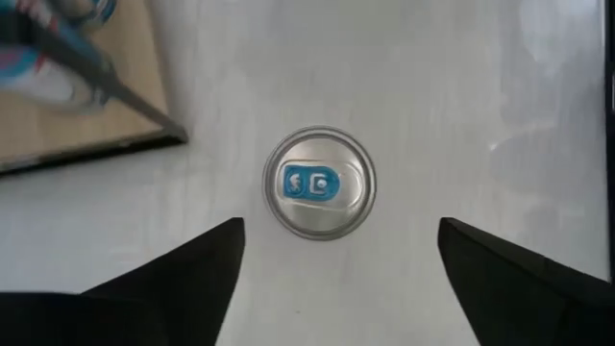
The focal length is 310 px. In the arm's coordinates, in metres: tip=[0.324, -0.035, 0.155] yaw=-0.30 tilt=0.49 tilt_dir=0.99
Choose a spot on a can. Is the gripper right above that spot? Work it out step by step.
Can: at (319, 174)
Spot straight below the gripper: (296, 220)
Error right in the image ~ 0.020 m
Error up in the image ~ 0.039 m
Image right, in the arm's axes = (cos(yaw), sin(yaw)) = (cos(-0.30), sin(-0.30)) = (0.955, -0.296)
Image up, in the arm's axes = (-sin(yaw), cos(yaw)) = (0.296, 0.955)
Move = error right * image right + error up * image up = 0.020 * (0.955, -0.296) + 0.039 * (0.296, 0.955) = (0.031, 0.031) m
Target = tip + move = (0.324, -0.035) + (0.031, 0.031) = (0.355, -0.004) m
Distance to move = sqrt(0.031**2 + 0.031**2) = 0.044 m
Lined up (within 0.02 m)? 0.044 >= 0.02, so no
